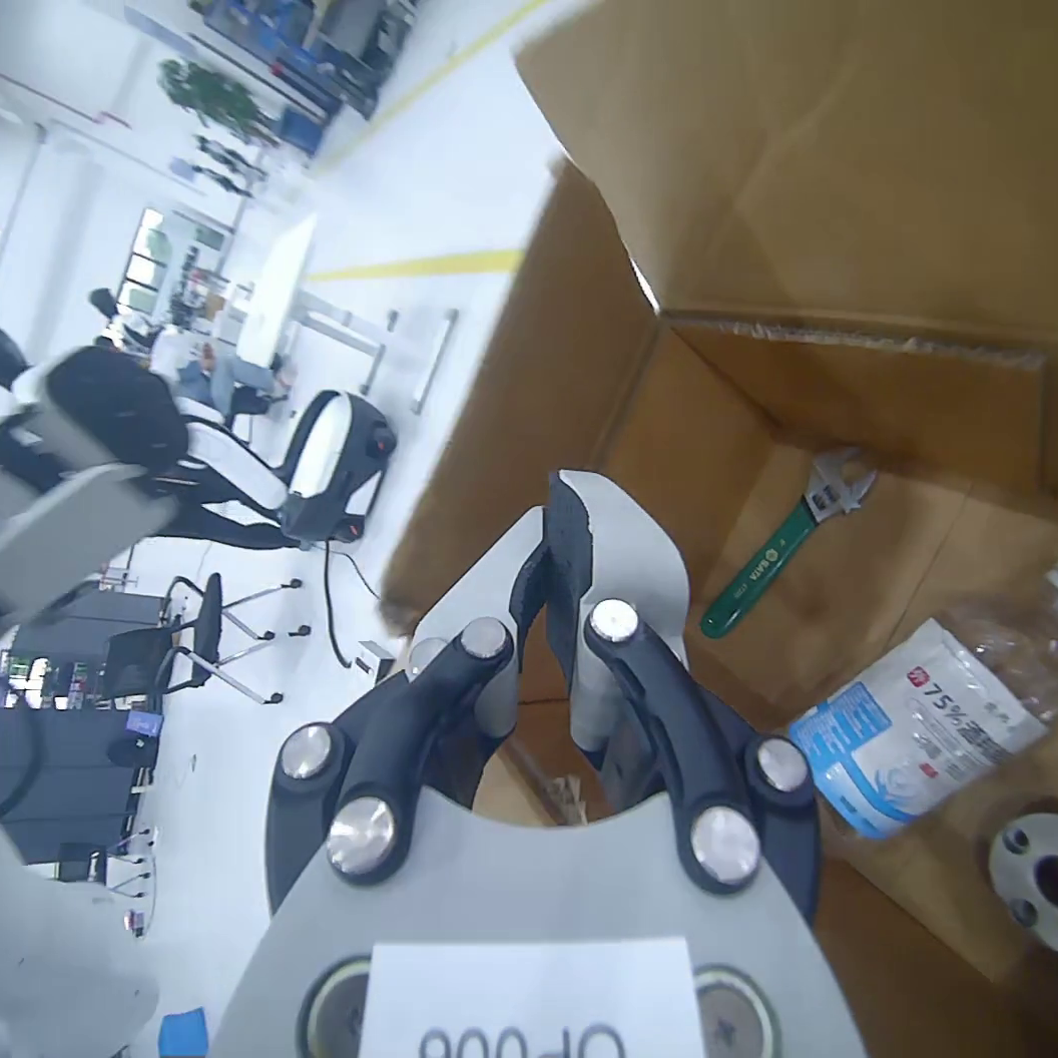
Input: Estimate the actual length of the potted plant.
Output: I'd guess 1.04 m.
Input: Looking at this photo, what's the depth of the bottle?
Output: It's roughly 0.19 m from the lens.
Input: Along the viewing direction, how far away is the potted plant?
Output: Its depth is about 4.11 m.
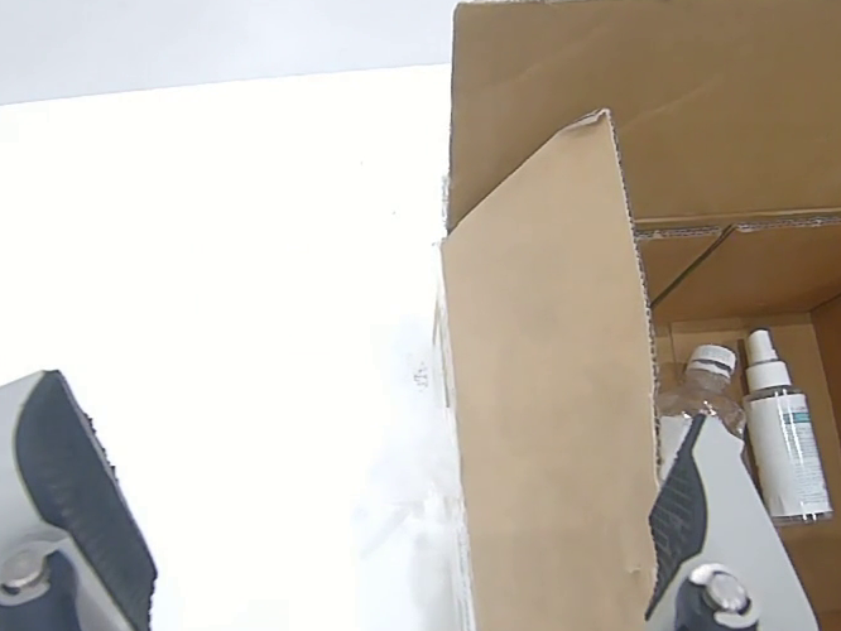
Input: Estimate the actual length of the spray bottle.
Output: I'd guess 0.14 m.
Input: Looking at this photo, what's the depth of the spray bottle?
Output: It's roughly 0.41 m from the lens.
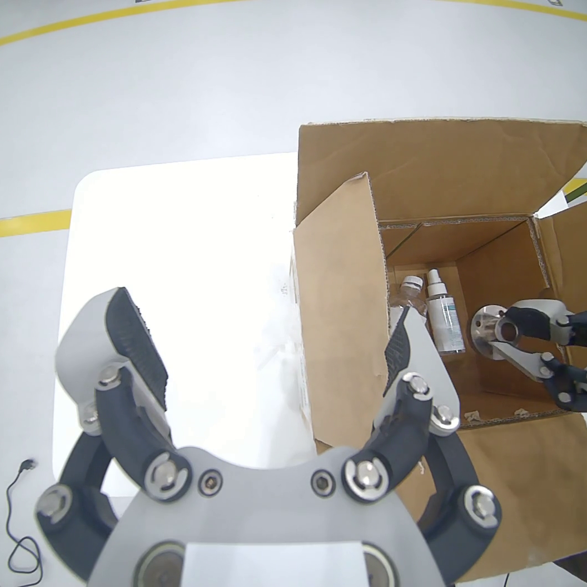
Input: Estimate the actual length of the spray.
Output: I'd guess 0.13 m.
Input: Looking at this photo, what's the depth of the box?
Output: It's roughly 0.23 m from the lens.
